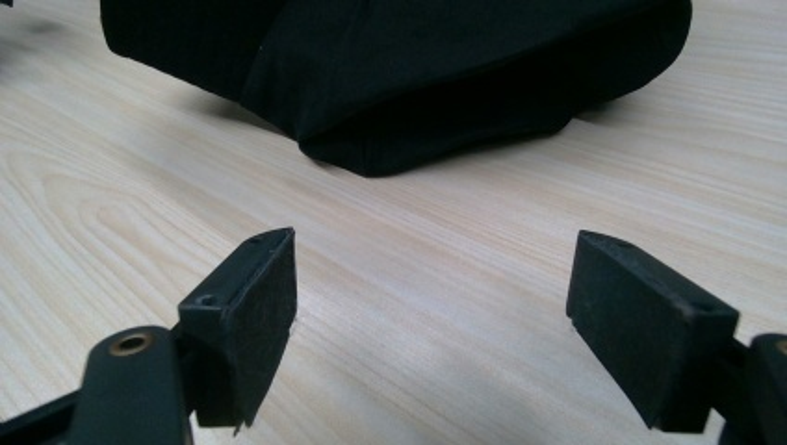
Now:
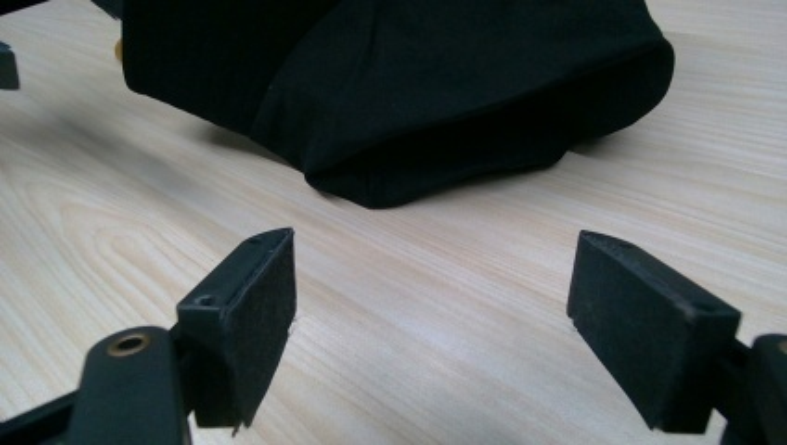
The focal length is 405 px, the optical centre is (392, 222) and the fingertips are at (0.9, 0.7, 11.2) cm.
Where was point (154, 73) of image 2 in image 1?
[138, 33]
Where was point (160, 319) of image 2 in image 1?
[148, 290]
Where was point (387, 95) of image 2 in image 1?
[384, 54]
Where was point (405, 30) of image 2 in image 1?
out of view
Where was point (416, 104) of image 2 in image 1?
[415, 63]
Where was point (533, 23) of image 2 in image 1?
out of view
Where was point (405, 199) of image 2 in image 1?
[403, 167]
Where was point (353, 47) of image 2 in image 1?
[348, 3]
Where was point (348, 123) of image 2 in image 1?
[342, 84]
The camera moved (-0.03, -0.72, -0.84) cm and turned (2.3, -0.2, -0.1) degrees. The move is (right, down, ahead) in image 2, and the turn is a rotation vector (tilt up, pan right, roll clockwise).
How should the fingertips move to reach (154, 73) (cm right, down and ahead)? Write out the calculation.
Match in image 1: (138, 33)
Lens distortion: small
Corrected for the turn = (138, 33) rotated by (-2.3, 0.2, 0.1) degrees = (145, 52)
Shift in y = 52 - 73 = -21 px
Pixels from centre = 52 - 222 = -170 px
Depth = (focal length * move down - pixels from centre * move ahead) / shift = (405 * (-0.72) - (-170) * (-0.84)) / (-21) = (-291.6 - 142.8) / (-21) = -434.4 / (-21) = 20.7 cm
Right of the camera ~ -12.3 cm
Down from the camera ~ -7.7 cm
Offset = (right, down, depth) - fingertips = (-12.3, -7.7, 20.7) - (0.9, 0.7, 11.2) = (-13.2, -8.4, 9.5) cm
Would closing now pinch that exact spot? no
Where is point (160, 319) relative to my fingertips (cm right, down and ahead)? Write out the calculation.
Match in image 1: (148, 290)
Lens distortion: small
Corrected for the turn = (148, 290) rotated by (-2.3, 0.2, 0.1) degrees = (148, 306)
Shift in y = 306 - 319 = -13 px
Pixels from centre = 306 - 222 = 84 px
Depth = (focal length * move down - pixels from centre * move ahead) / shift = (405 * (-0.72) - 84 * (-0.84)) / (-13) = (-291.6 - (-70.56)) / (-13) = -221.04 / (-13) = 17.0 cm
Right of the camera = (x - centre x) * depth / focal length = (160 - 392) * 17.0 / 405 = -9.7 cm
Down from the camera = (y - centre y) * depth / focal length = (319 - 222) * 17.0 / 405 = 4.1 cm
Offset = (right, down, depth) - fingertips = (-9.7, 4.1, 17.0) - (0.9, 0.7, 11.2) = (-10.6, 3.4, 5.8) cm
Would closing now pinch that exact spot? no
